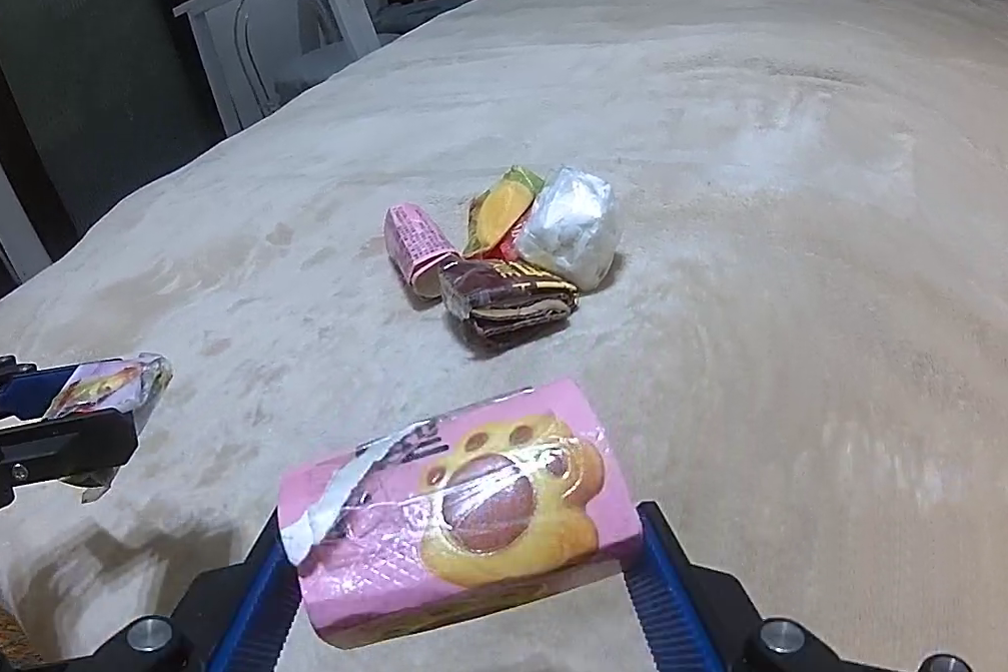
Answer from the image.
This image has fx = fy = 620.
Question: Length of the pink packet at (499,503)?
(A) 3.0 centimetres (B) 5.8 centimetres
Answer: B

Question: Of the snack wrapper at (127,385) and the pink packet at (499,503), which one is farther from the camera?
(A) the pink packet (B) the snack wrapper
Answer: B

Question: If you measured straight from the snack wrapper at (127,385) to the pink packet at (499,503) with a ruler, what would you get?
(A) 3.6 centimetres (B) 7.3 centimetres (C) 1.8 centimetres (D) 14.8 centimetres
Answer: D

